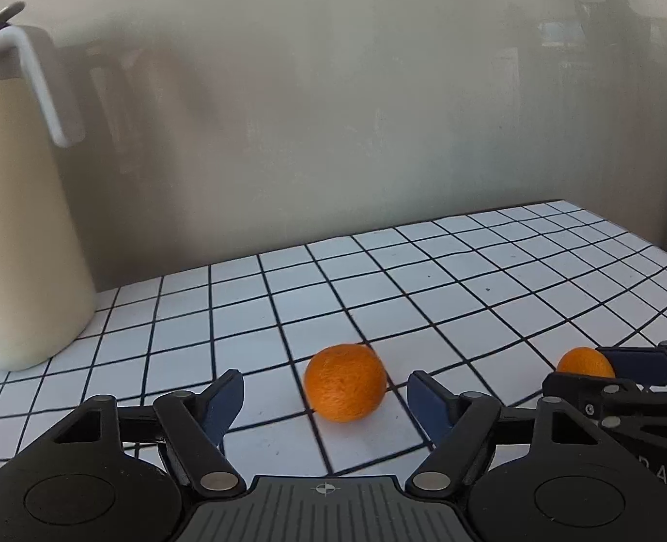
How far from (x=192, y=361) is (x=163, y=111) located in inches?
9.14

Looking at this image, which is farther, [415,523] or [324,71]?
[324,71]

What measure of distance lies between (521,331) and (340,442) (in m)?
0.140

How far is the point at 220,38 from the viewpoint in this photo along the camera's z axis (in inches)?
10.92

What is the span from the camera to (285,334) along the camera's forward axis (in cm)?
23.3

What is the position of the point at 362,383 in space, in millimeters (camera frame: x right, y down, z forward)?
(13, 50, 157)

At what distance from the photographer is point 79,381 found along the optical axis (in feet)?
0.642

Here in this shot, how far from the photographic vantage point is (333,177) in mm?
368

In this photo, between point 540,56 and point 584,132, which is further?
point 584,132

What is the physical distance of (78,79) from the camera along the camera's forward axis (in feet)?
0.806

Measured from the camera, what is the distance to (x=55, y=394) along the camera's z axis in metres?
0.183

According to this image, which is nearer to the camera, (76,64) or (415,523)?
(415,523)

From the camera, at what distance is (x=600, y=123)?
1.471 feet

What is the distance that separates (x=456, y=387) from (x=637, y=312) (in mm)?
182

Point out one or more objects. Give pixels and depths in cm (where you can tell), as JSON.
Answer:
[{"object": "smooth orange", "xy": [585, 362]}, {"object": "grid-patterned tablecloth", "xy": [496, 265], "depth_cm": 29.2}, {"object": "rough-skinned orange", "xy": [344, 381], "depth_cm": 15.6}, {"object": "cream thermal jug", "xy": [2, 226]}]

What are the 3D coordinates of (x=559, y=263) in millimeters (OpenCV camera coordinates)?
(209, -10, 289)

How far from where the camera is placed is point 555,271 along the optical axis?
0.276m

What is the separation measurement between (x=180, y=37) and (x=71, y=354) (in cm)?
29.1
